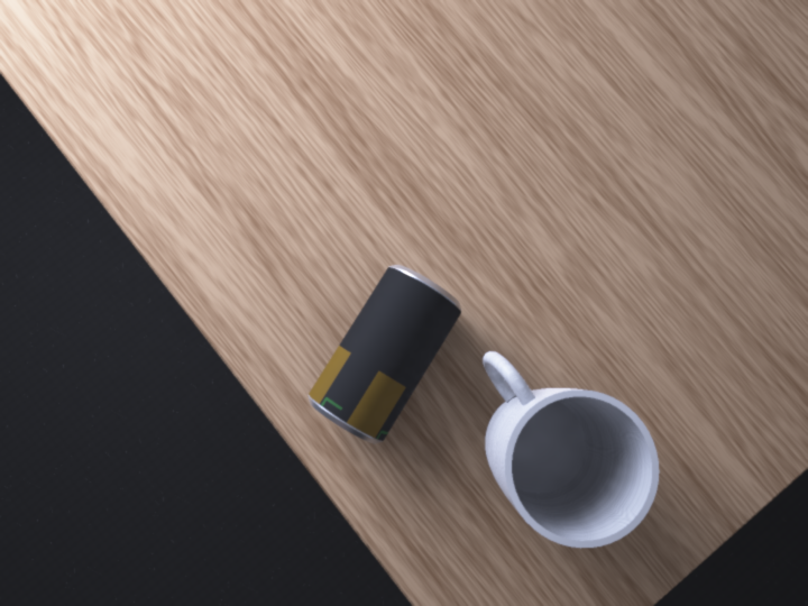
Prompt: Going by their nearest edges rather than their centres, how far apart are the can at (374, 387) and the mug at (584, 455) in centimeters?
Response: 3.2 cm

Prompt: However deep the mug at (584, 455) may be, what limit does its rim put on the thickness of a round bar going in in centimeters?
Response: 8.5 cm

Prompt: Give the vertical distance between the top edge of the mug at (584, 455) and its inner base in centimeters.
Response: 11.7 cm

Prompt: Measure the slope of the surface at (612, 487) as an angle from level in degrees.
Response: 88°

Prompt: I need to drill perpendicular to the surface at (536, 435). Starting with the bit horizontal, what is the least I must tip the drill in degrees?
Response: 90°

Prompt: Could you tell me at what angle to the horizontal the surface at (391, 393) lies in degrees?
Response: 37°

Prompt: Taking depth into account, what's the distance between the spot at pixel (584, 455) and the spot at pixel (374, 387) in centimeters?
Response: 18.5 cm

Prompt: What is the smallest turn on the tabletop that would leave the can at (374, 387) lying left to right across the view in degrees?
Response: 58°

